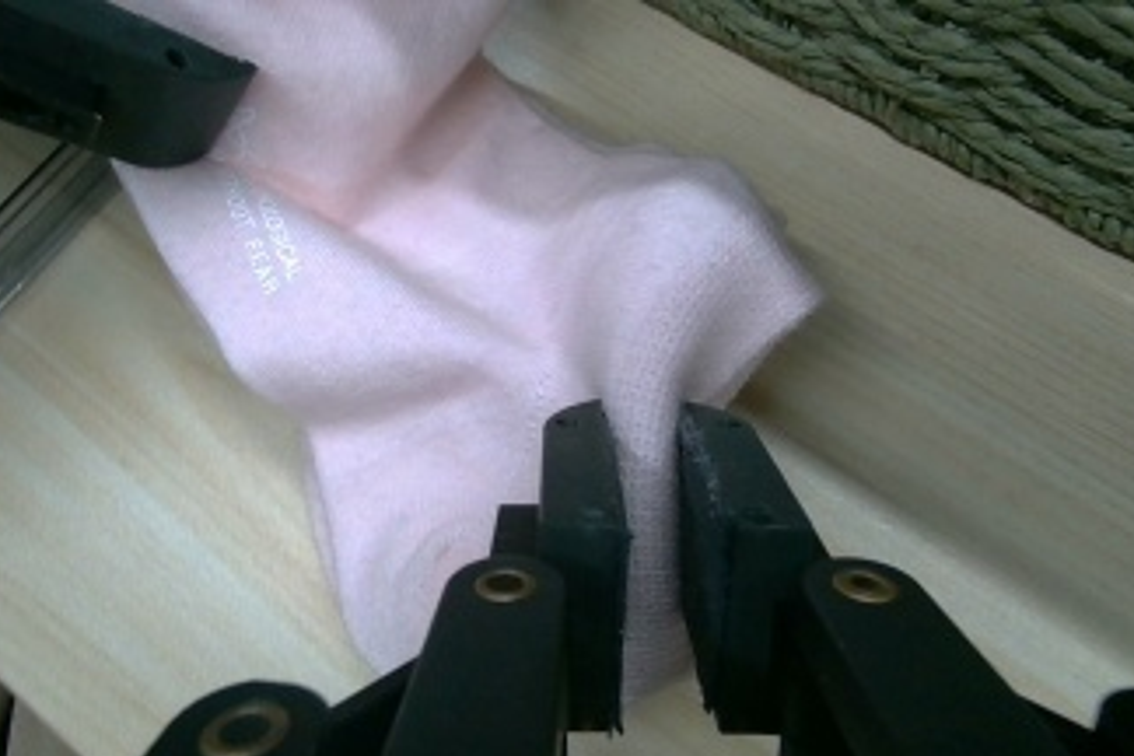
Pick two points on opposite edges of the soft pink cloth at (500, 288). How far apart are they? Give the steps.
Physical size: about 6.5 cm
Edge pixels: (278, 401), (728, 174)
Size in pixels = sqrt((728 - 278)^2 + (401 - 174)^2) = 504 px
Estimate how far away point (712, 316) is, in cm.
8.9
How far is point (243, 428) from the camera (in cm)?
14.4
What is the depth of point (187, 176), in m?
0.106
